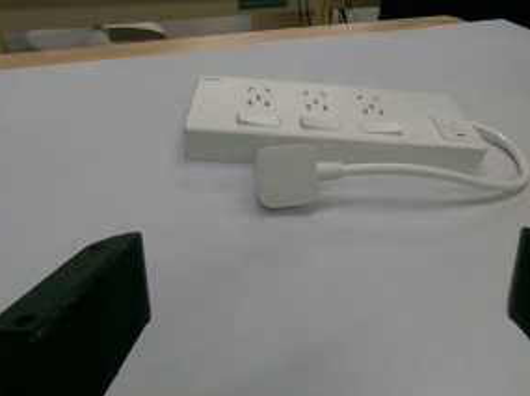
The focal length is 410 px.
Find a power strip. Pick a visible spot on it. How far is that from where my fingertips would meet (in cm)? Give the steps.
Where the fingertips would meet: pixel (321, 250), depth ≈ 11.4 cm
Power strip: pixel (361, 125), depth ≈ 28.8 cm
Ahead = object depth − fingertip depth = 28.8 − 11.4 = 17.4 cm
Right of the fingertips ≈ 4.4 cm
Down from the fingertips ≈ -7.7 cm
Distance = √(ahead² + right² + down²) = √(17.4² + 4.4² + (-7.7)²) = 19.5 cm
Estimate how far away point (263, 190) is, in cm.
23.8
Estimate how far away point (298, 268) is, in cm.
21.6
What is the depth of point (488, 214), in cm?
26.8
